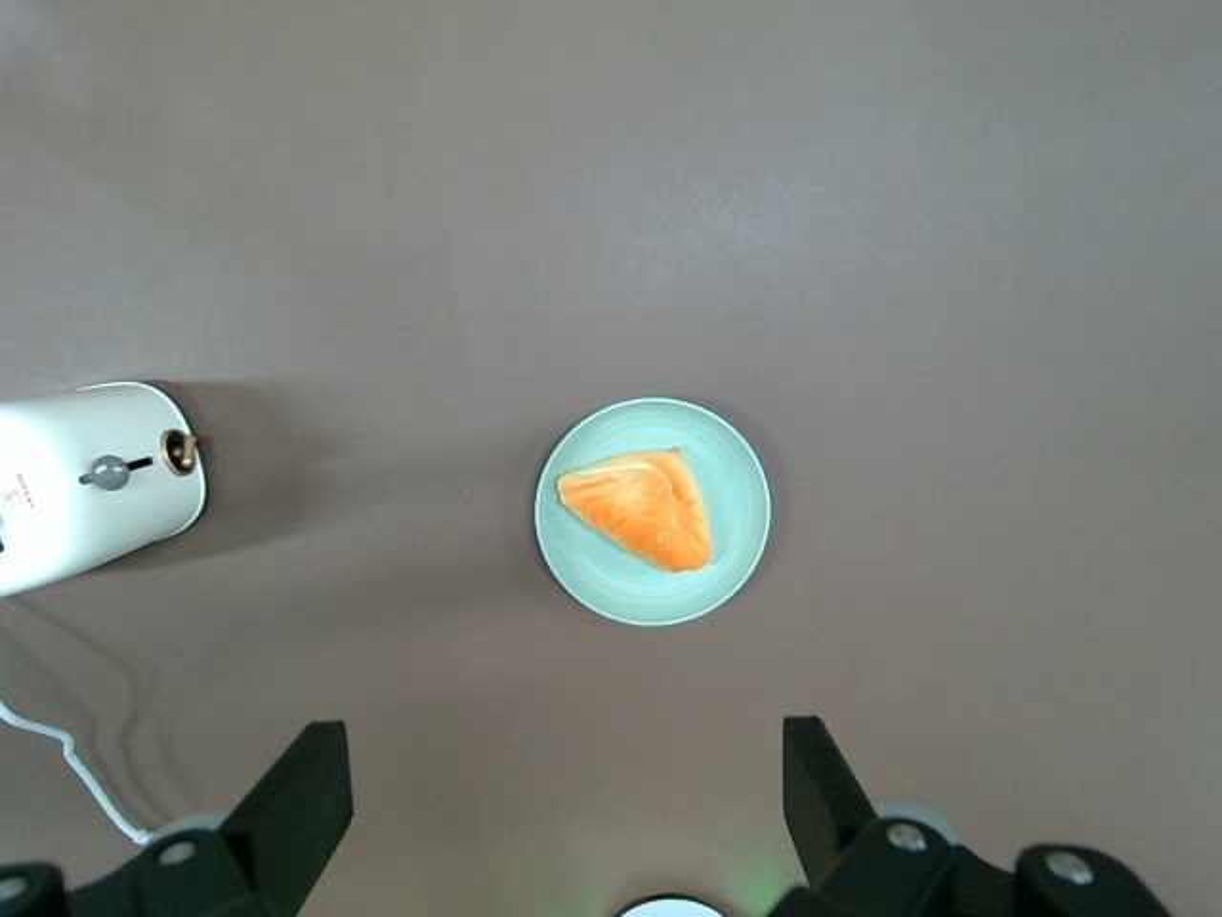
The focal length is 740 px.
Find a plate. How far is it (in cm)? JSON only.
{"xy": [617, 583], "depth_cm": 64.8}
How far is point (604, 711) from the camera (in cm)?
68.6
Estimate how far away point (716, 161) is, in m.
0.597
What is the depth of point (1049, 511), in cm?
65.3
